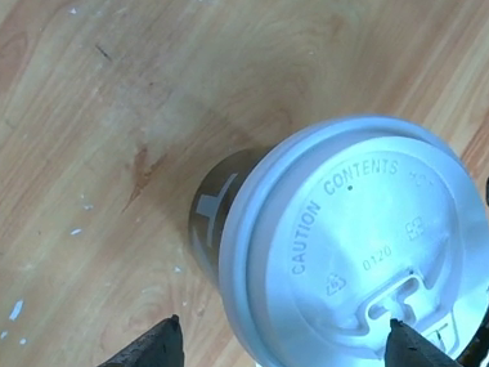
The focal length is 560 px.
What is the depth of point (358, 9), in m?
0.258
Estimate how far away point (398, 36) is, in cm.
27.0
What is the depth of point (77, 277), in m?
0.226
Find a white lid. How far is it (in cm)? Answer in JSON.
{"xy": [357, 247], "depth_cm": 16.1}
